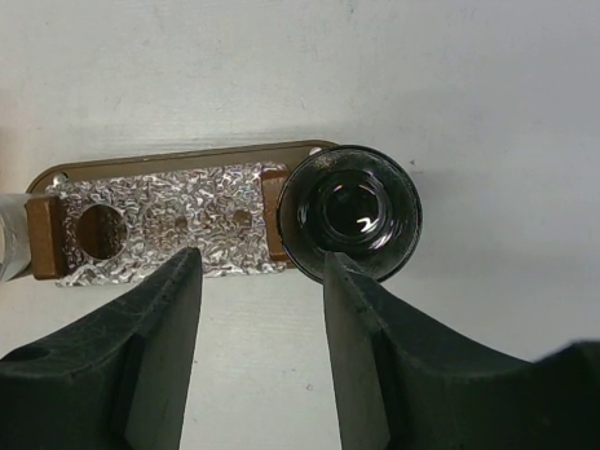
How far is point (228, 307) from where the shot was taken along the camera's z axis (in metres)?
0.45

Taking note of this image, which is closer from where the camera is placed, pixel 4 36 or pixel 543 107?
pixel 543 107

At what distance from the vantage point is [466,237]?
0.42 meters

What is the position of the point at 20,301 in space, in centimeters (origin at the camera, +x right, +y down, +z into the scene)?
(-26.4, 7.3, 46.6)

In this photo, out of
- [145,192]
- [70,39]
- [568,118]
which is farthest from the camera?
[70,39]

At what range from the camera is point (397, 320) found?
9.3 cm

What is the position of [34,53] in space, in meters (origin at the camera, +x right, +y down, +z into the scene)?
(-0.245, -0.158, 0.446)

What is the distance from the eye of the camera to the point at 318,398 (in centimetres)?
44.3

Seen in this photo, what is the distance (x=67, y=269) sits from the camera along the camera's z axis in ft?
1.17

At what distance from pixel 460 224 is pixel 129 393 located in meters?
0.38

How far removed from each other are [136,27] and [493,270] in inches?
14.44

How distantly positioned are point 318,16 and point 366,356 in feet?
1.26

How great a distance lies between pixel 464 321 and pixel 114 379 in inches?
15.64

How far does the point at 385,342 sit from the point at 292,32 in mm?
384

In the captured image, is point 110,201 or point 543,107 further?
point 543,107

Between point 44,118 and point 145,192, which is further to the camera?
point 44,118

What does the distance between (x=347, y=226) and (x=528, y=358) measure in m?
0.18

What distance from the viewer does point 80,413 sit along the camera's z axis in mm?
54

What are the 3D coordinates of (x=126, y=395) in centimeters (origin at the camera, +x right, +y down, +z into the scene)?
(-2.4, 2.3, 7.0)

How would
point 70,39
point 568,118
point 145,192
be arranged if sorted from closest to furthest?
point 145,192 < point 568,118 < point 70,39

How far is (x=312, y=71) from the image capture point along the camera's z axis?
421mm

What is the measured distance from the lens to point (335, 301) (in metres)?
0.12

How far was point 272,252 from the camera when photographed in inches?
13.11
